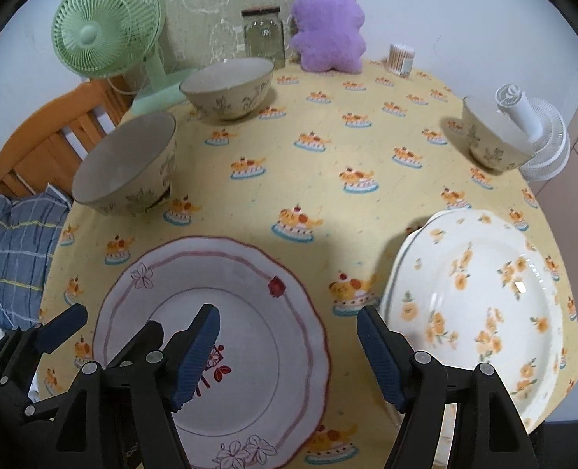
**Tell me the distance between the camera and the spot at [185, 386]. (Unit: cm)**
about 6.8 cm

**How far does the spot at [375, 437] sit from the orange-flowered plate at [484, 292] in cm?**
about 14.8 cm

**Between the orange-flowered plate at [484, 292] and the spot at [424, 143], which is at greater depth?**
the spot at [424, 143]

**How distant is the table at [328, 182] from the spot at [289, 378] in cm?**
about 18.2 cm

